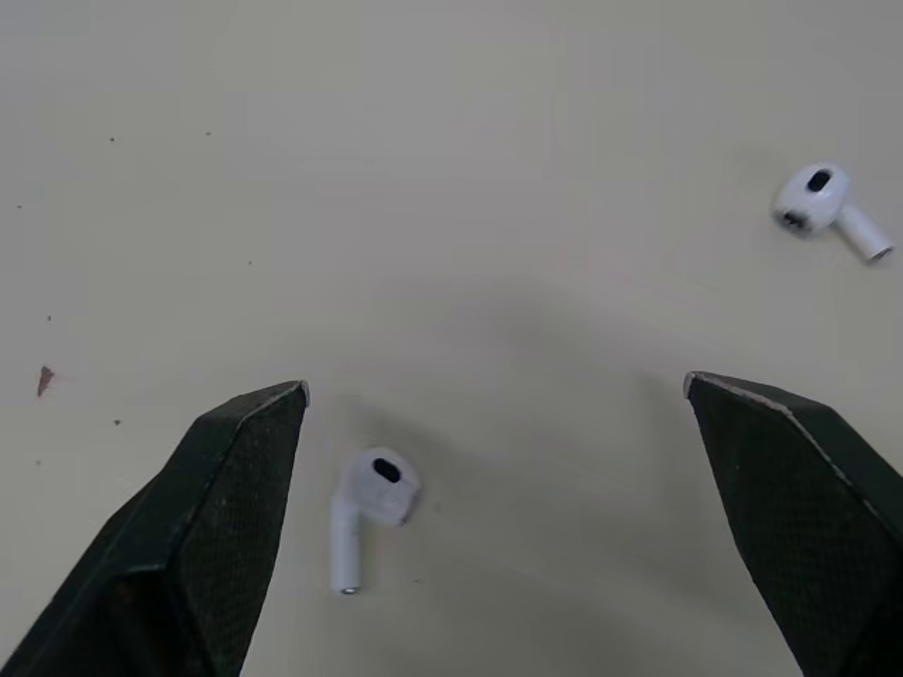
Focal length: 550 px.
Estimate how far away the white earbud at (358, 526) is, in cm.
11.1
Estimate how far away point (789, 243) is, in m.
0.133
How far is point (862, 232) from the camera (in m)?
0.131
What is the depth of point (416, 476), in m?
0.119
